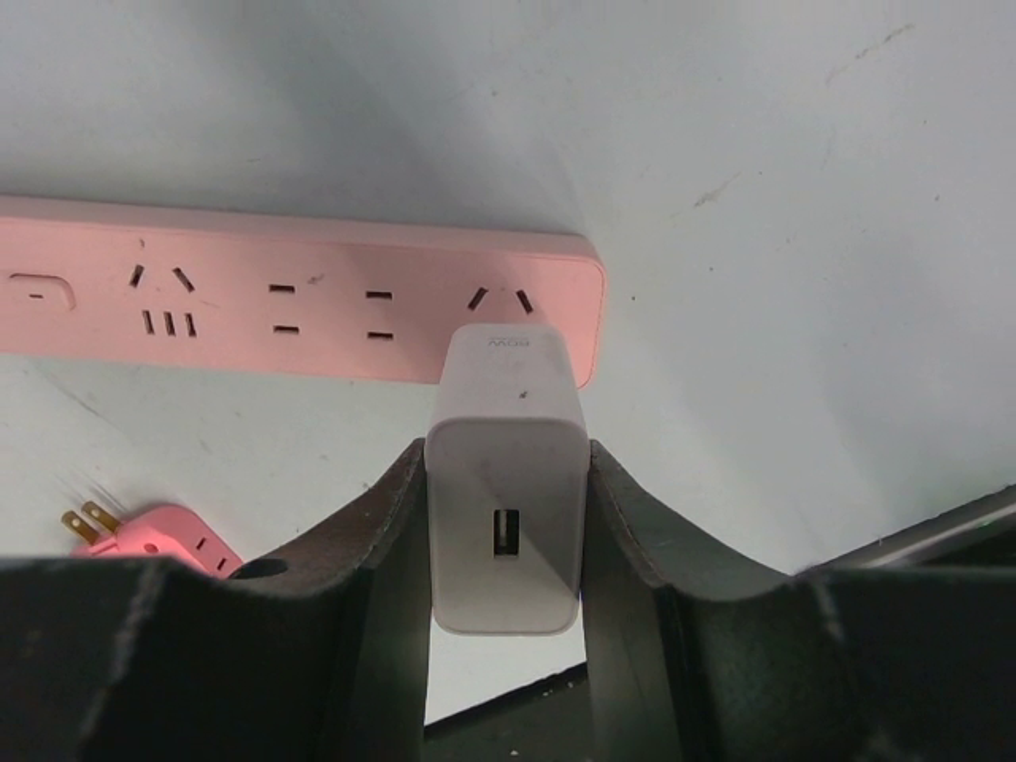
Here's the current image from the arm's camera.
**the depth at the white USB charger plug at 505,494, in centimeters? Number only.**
11.8

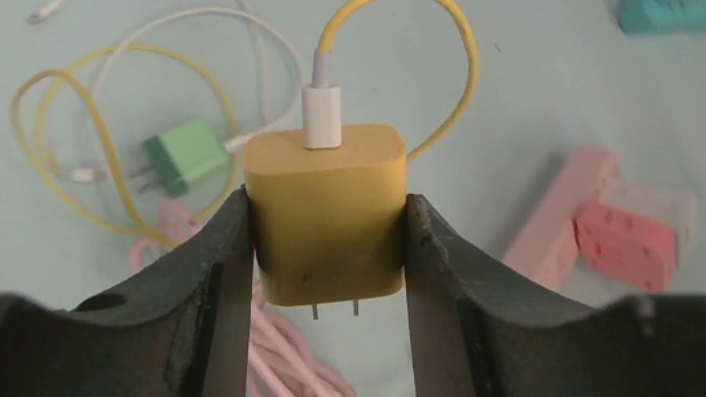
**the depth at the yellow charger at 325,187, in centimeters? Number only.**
13.2

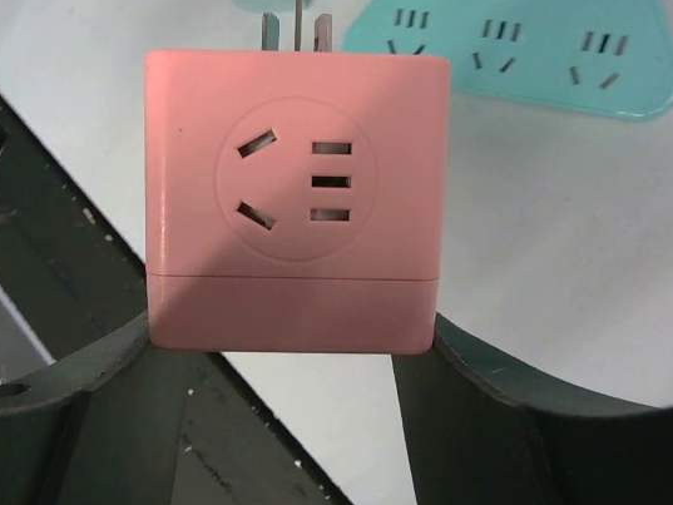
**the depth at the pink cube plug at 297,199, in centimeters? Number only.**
9.4

